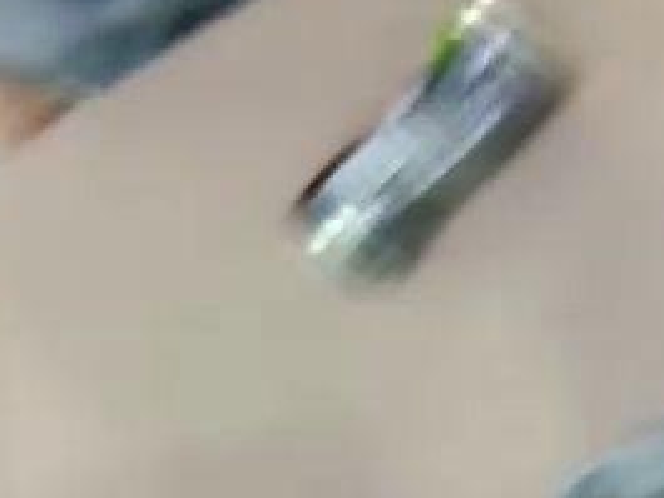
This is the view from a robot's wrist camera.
(1) depth from camera for pixel (625, 269)
Report lengths in centimetres. Answer in a sentence.
Solution: The depth is 33.9 cm.
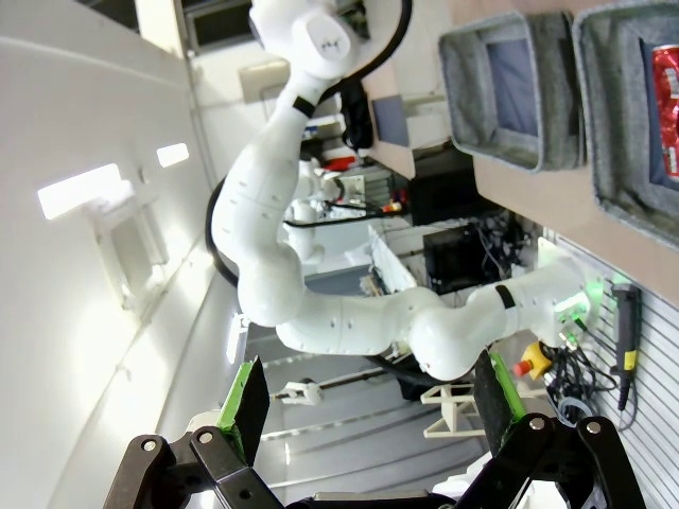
(2) depth from camera for pixel (396, 471)
Report lengths in centimetres. Answer in a sentence.
Solution: The depth is 298.5 cm.
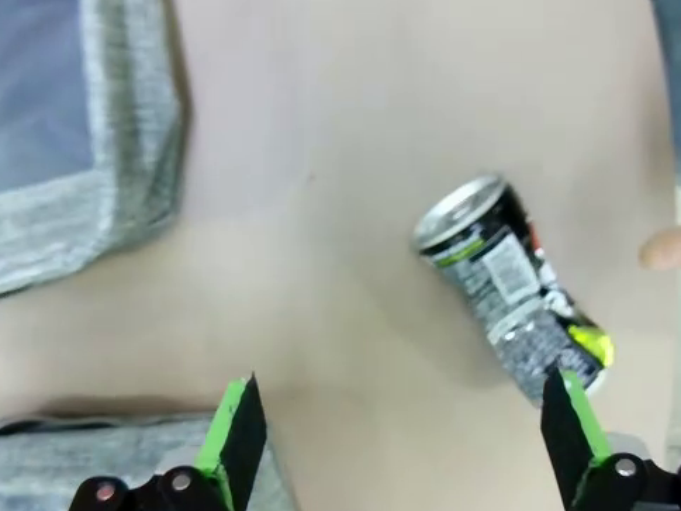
(3) depth from camera for pixel (232, 58)
Report lengths in centimetres. Answer in a sentence.
Solution: The depth is 22.8 cm.
